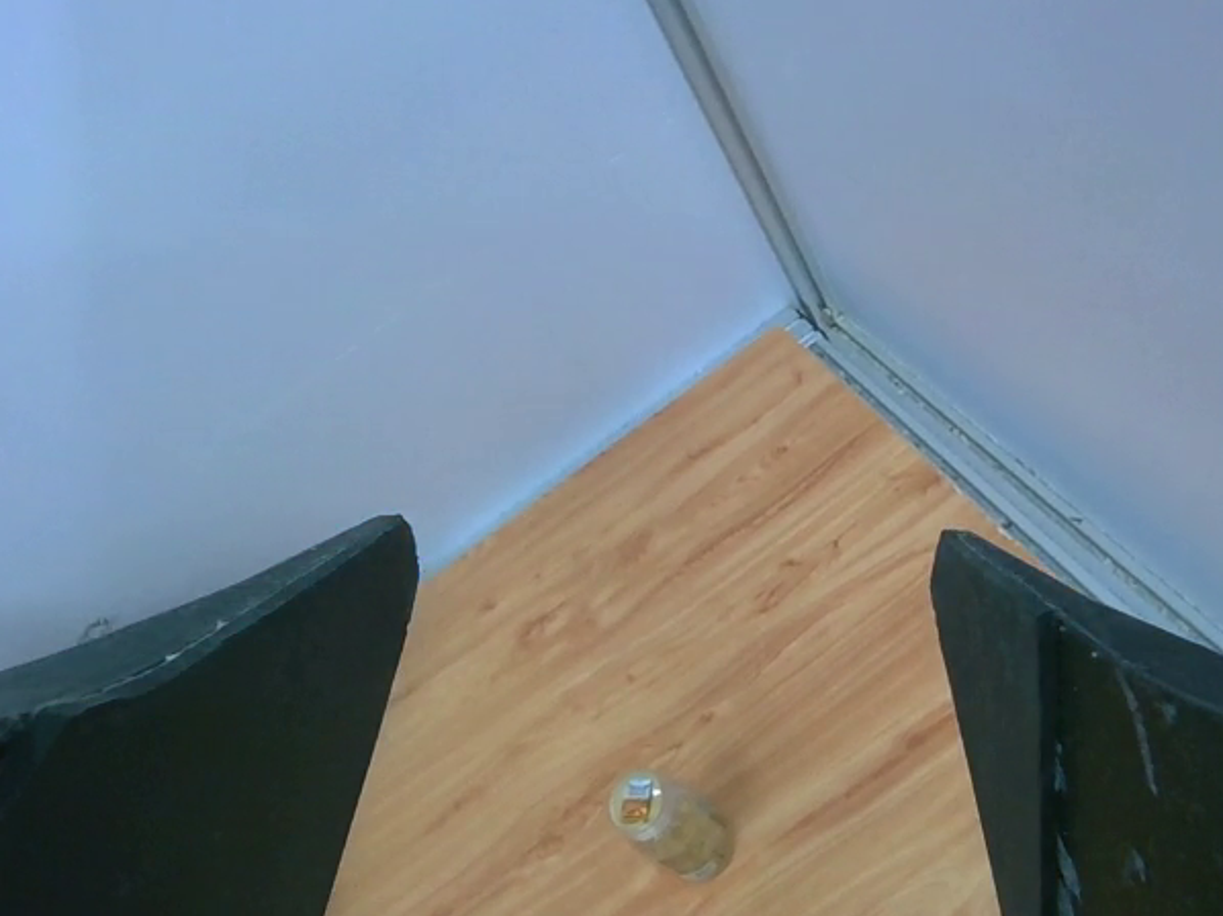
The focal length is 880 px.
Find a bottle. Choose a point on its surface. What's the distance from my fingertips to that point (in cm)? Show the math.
Where the fingertips would meet: pixel (667, 543), depth: about 14.9 cm
Bottle: pixel (665, 818), depth: about 53.2 cm
Forward = object depth - fingertip depth = 53.2 - 14.9 = 38.3 cm
Right of the fingertips: about -1.7 cm
Down from the fingertips: about 21.5 cm
Straight-line distance = sqrt(forward^2 + right^2 + down^2) = sqrt(38.3^2 + (-1.7)^2 + 21.5^2) = 44.0 cm
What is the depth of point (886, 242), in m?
0.675
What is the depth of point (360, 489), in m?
0.854
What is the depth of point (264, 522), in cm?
83.1
